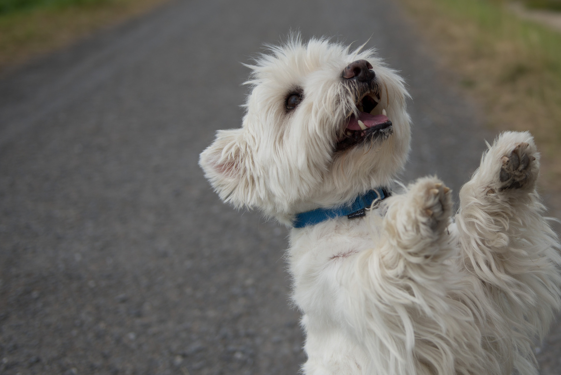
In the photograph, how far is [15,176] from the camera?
205 inches

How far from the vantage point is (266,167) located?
6.96ft

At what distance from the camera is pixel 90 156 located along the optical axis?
5677mm

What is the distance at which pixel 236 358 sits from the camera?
303cm

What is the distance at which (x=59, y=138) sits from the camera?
6006 millimetres

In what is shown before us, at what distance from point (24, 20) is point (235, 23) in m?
4.32

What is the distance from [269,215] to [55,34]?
8974mm

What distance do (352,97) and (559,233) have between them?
2826 mm

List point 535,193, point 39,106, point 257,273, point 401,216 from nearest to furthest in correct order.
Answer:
1. point 401,216
2. point 535,193
3. point 257,273
4. point 39,106

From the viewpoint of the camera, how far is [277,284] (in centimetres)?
371

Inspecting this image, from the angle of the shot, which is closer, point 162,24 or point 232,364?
point 232,364

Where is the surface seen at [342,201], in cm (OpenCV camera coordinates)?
(28, 6, 211)

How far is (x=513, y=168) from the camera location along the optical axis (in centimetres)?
177

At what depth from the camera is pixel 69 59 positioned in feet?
28.3

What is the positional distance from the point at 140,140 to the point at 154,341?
3.43 m

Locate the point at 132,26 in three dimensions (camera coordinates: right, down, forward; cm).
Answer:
(-328, -359, 1080)

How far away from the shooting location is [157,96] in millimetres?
7317

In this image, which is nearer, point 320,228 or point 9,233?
point 320,228

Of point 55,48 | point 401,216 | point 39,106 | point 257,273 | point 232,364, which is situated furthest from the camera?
point 55,48

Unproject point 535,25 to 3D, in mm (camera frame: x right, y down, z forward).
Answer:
(5776, -3682, 10454)

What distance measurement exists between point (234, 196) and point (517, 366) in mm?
1483

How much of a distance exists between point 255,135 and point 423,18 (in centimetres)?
989

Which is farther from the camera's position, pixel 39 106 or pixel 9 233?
pixel 39 106
